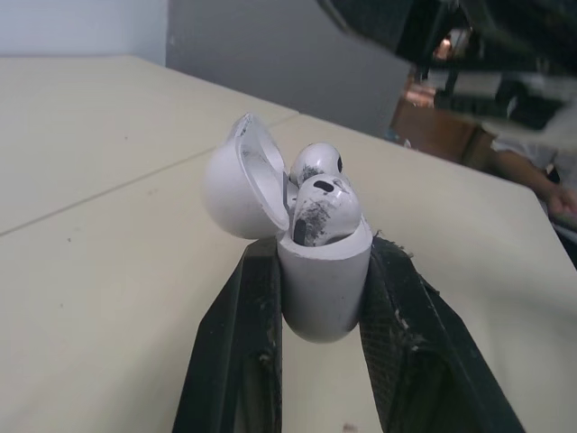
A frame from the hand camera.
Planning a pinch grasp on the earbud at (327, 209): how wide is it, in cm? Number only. 1.4
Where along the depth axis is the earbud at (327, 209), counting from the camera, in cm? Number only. 7.2
